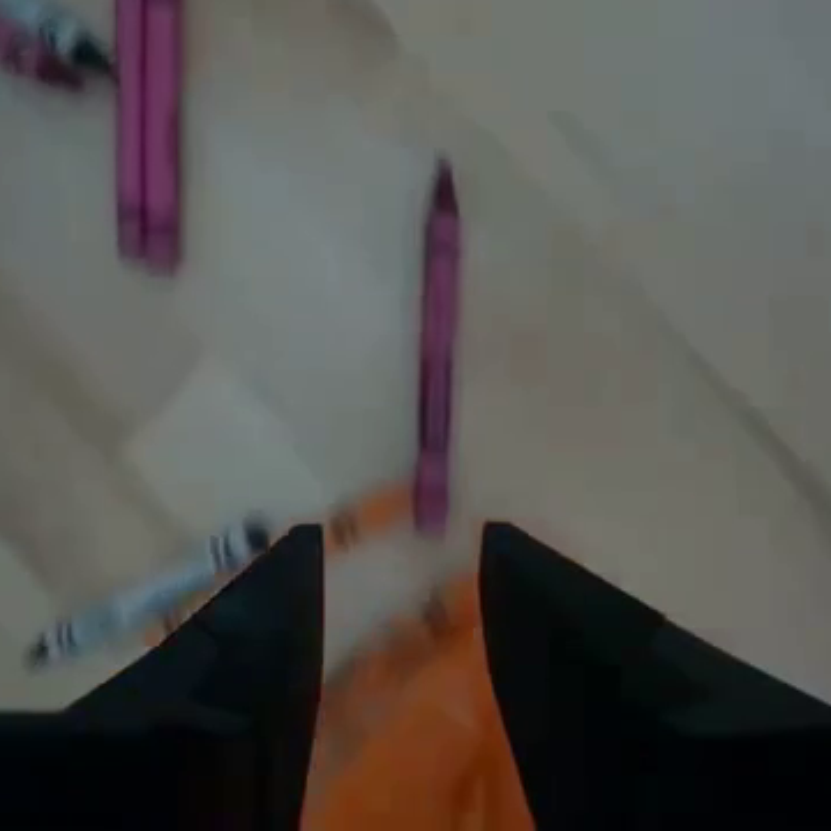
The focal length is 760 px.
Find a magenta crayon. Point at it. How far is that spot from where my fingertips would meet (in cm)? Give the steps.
Where the fingertips would meet: at (404, 547), depth ~ 10.9 cm
Magenta crayon: at (442, 238), depth ~ 18.8 cm
Forward = object depth - fingertip depth = 18.8 - 10.9 = 7.9 cm
Right of the fingertips ~ 1.7 cm
Down from the fingertips ~ -6.4 cm
Distance = sqrt(forward**2 + right**2 + down**2) = sqrt(7.9**2 + 1.7**2 + (-6.4)**2) = 10.3 cm
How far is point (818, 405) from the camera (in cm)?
17.6
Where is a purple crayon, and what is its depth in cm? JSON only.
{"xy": [19, 61], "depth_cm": 20.4}
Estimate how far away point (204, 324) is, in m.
0.209
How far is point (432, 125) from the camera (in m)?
0.186
